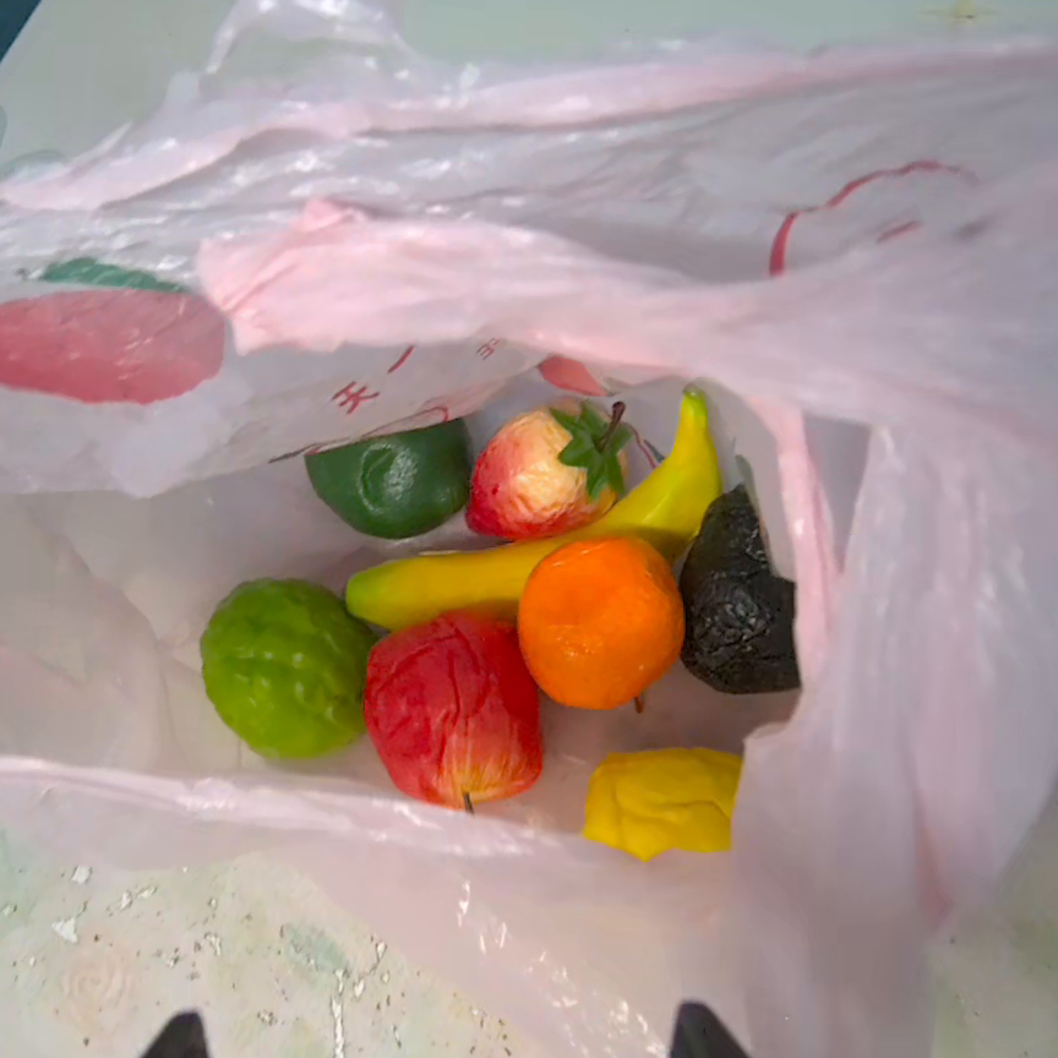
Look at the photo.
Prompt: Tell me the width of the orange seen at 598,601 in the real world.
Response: The orange seen at 598,601: about 0.054 m.

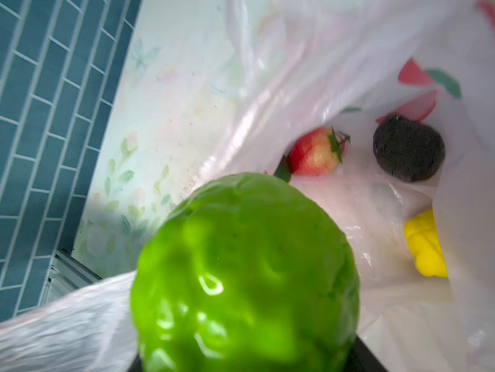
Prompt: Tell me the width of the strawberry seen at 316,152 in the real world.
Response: The strawberry seen at 316,152: about 0.067 m.

